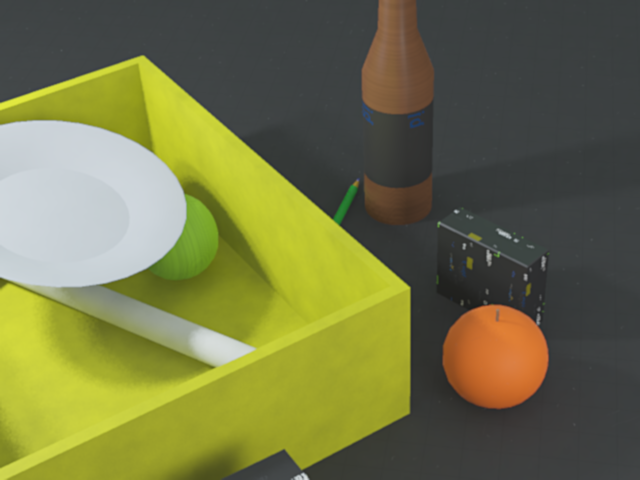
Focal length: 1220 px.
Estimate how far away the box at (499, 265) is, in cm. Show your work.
Physical span ~ 9.0 cm
Endpoints: (437, 253), (546, 275)
Span in the image = sqrt((546 - 437)**2 + (275 - 253)**2) = 111 px
Depth = focal length * physical span / span in the image = 1220 * 9.0 / 111 = 98.9 cm
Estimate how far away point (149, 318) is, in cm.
94.9
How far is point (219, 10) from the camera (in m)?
1.42
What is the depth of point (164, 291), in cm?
101.2
